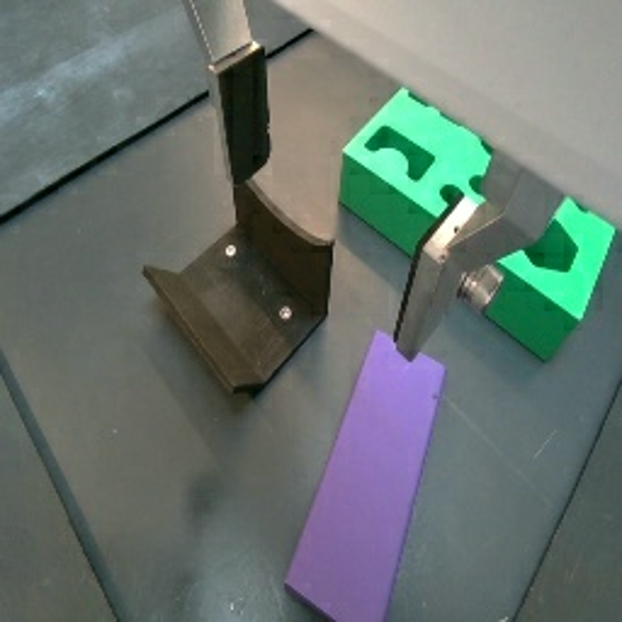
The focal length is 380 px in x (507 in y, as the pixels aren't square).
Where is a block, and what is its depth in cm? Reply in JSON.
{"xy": [346, 557], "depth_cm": 22.5}
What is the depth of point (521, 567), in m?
0.256
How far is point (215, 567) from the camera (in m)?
0.253
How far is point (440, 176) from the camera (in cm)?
35.5
